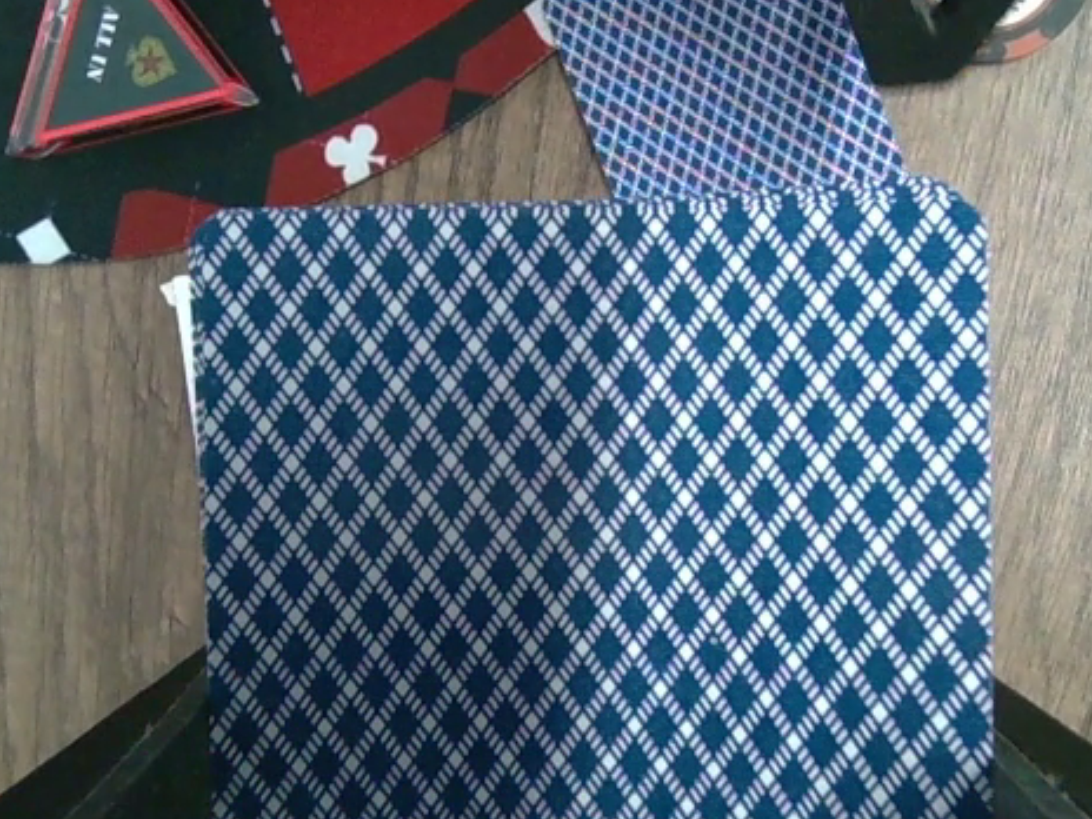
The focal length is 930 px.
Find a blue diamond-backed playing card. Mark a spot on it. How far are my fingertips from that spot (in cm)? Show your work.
Where the fingertips would meet: at (577, 685), depth ~ 9.5 cm
Blue diamond-backed playing card: at (596, 500), depth ~ 7.2 cm
Ahead = object depth - fingertip depth = 7.2 - 9.5 = -2.3 cm
Right of the fingertips ~ 0.1 cm
Down from the fingertips ~ -2.3 cm
Distance = sqrt(ahead**2 + right**2 + down**2) = sqrt((-2.3)**2 + 0.1**2 + (-2.3)**2) = 3.3 cm
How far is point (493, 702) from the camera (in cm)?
7.3
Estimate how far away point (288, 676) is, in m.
0.074
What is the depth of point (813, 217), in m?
0.070
